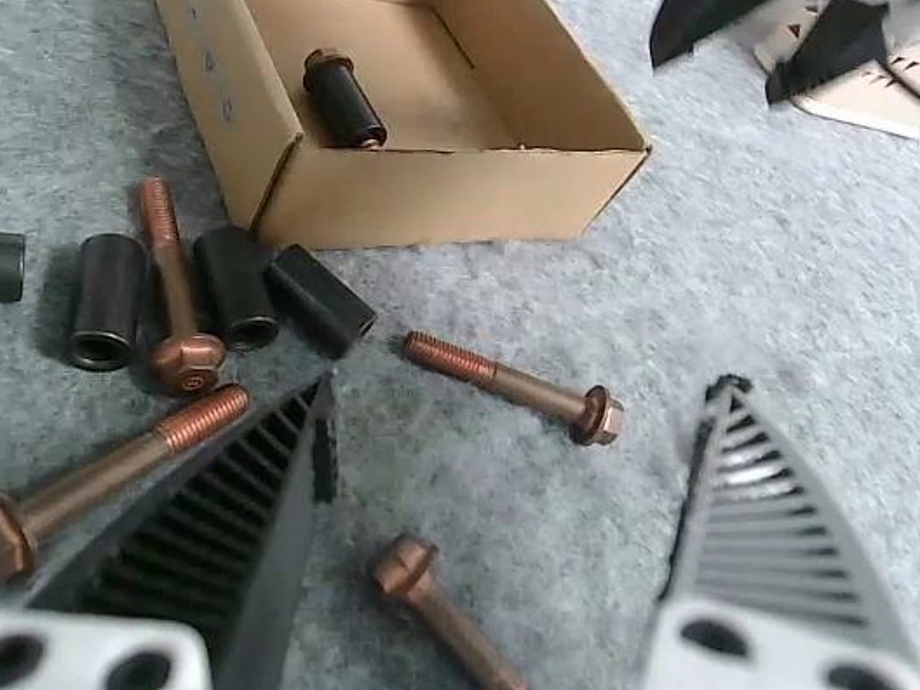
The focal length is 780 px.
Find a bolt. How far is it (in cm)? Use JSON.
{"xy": [514, 384], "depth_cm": 25.4}
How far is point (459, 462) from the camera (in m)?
0.235
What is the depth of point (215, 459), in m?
0.107
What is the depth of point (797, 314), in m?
0.366
